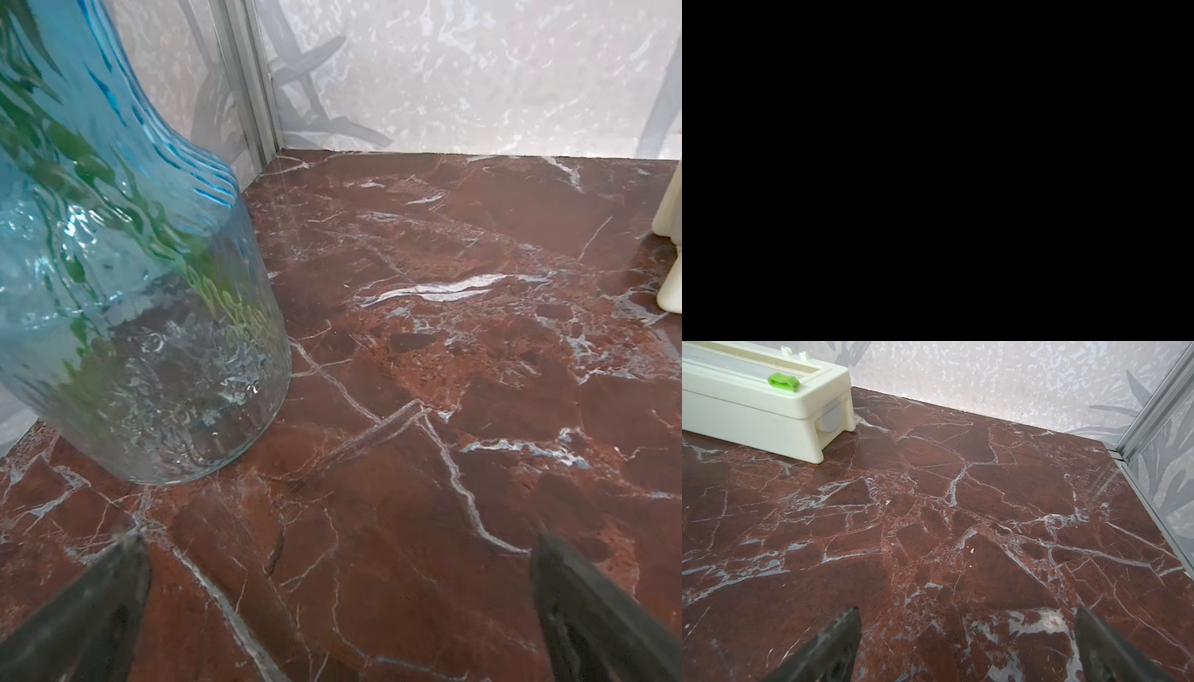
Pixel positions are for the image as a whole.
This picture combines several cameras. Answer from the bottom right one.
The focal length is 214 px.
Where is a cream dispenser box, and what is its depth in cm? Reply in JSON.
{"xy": [750, 397], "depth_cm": 19.9}
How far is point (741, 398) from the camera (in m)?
0.20
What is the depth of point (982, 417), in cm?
40.4
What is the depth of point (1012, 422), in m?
0.41
